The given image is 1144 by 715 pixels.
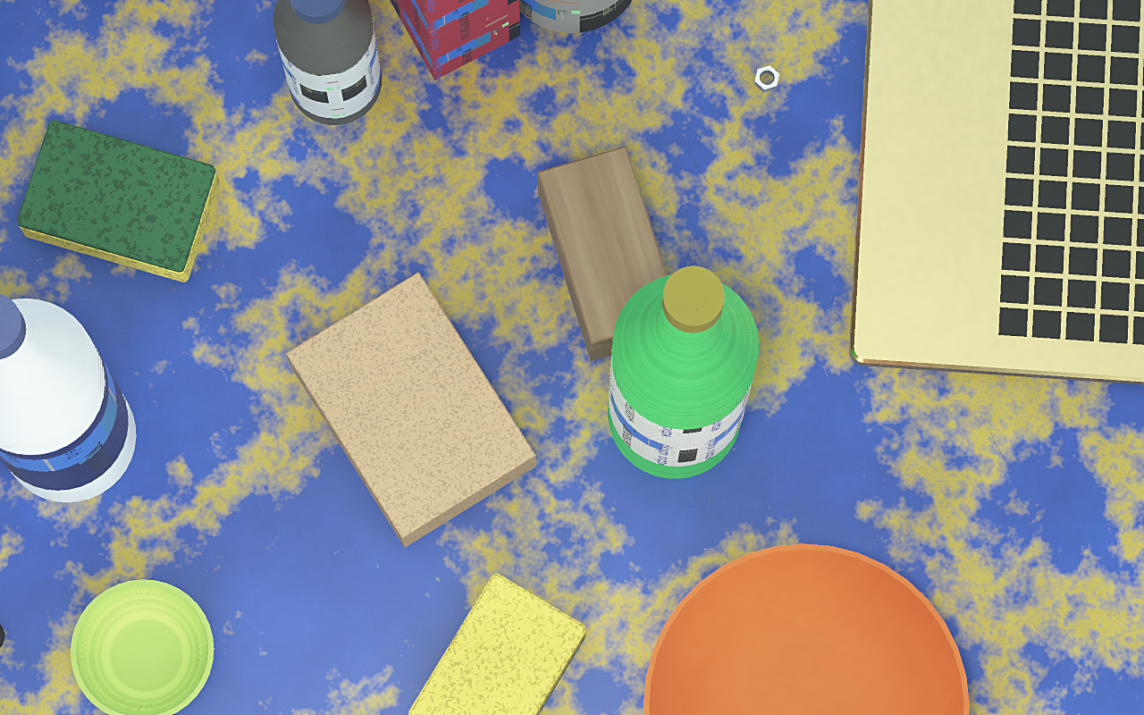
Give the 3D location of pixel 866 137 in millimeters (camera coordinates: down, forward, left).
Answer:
(-126, 2148, -169)

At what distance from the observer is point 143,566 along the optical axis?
6.916 feet

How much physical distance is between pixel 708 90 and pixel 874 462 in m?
0.237

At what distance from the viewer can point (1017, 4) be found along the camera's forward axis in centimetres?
216.4

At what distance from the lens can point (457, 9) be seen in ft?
6.754

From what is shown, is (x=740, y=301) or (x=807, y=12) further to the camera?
(x=807, y=12)

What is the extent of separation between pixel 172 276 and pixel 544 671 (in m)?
0.312

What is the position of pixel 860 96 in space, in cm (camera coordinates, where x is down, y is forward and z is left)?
(-15.1, 216.6, -16.6)

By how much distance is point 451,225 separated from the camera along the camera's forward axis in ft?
7.050

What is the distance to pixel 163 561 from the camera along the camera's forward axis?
2.108m

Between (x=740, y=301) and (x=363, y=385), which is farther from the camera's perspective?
(x=363, y=385)

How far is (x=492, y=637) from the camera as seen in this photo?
207.1cm

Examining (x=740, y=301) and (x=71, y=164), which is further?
(x=71, y=164)

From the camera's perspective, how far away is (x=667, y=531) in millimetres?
2113

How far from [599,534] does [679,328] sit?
296 millimetres

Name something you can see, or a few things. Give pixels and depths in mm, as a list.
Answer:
- bowl [142,649]: 2094 mm
- block [600,239]: 2096 mm

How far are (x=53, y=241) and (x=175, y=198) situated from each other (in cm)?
7.7

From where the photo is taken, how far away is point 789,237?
2.148 metres
